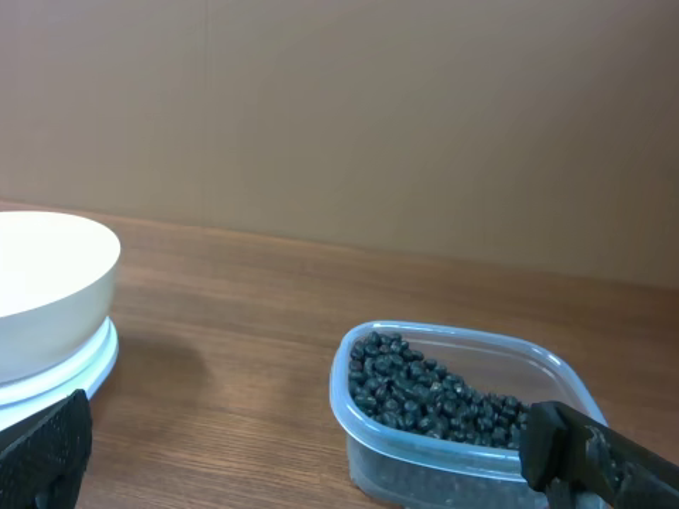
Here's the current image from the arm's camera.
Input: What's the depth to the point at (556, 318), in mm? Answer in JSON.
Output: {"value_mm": 525}
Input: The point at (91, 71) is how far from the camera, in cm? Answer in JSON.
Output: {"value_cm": 56.8}
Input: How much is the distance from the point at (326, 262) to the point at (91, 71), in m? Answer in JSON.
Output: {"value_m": 0.388}
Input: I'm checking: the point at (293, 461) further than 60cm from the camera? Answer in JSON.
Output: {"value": false}
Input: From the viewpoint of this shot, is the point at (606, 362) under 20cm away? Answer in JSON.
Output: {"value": false}
